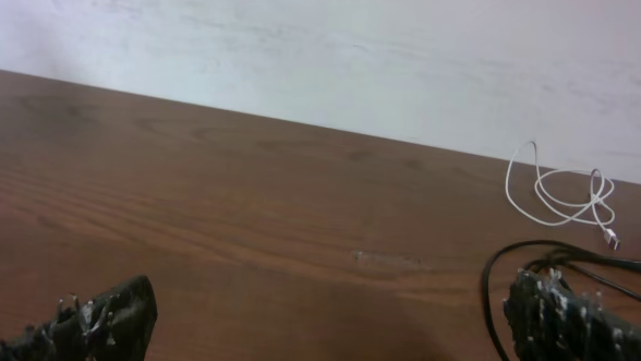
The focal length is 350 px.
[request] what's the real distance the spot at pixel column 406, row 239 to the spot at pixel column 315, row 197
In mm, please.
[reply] Approximately 118 mm.
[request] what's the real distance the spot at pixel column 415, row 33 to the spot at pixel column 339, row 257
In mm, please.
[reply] Approximately 370 mm.
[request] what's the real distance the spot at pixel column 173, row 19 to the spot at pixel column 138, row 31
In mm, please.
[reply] Approximately 68 mm.
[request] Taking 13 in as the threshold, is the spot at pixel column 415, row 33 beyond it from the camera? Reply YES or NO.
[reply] YES
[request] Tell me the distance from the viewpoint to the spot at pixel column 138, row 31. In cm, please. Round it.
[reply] Maybe 58 cm.
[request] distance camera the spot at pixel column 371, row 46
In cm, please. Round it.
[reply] The spot at pixel column 371, row 46 sits about 55 cm away.
